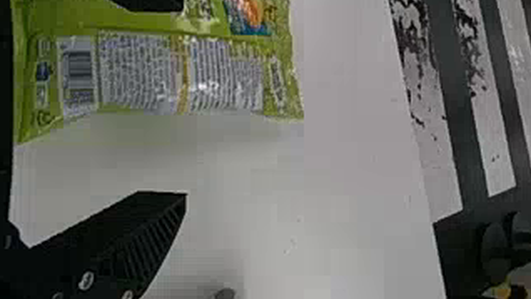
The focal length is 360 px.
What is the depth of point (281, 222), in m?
0.360
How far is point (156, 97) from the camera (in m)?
0.255
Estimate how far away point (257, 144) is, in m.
0.360
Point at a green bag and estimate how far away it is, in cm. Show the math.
Position in the image: (201, 59)
Endpoints: (26, 48), (287, 26)
Size in pixels = √((287 − 26)² + (48 − 26)²) = 262 px
Real size ≈ 21.1 cm
Depth = focal length × real size ÷ size in pixels = 360 × 21.1 ÷ 262 = 29.0 cm
